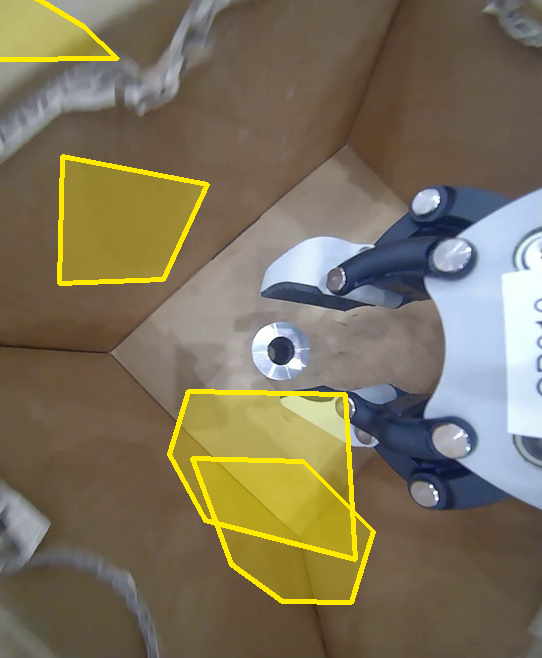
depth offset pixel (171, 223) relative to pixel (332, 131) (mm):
-51
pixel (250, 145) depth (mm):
137
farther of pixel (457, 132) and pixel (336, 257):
pixel (457, 132)
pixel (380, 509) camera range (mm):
163
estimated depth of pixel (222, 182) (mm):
145
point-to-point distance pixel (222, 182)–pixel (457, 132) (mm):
164
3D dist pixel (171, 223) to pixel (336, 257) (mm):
104
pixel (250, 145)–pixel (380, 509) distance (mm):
241
